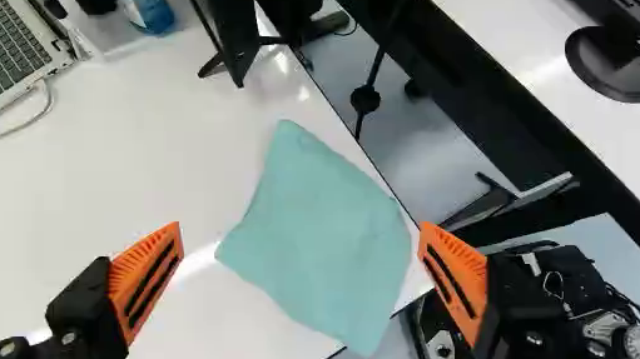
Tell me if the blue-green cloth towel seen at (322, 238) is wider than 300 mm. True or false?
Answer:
False.
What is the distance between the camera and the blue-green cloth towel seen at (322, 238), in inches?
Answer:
14.4 in.
